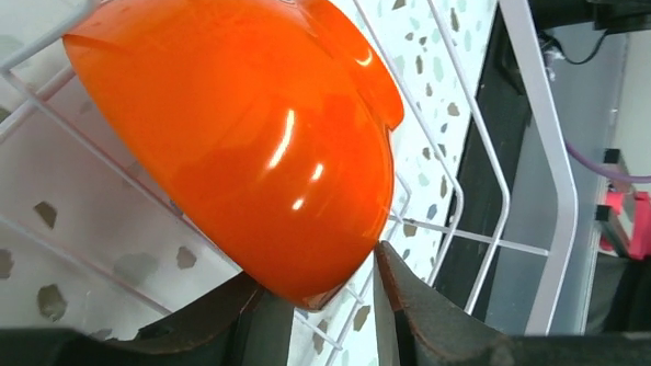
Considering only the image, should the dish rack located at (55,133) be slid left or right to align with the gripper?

right

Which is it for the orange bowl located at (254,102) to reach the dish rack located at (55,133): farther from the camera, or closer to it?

farther

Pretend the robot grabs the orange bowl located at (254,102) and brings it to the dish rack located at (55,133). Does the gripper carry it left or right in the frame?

left

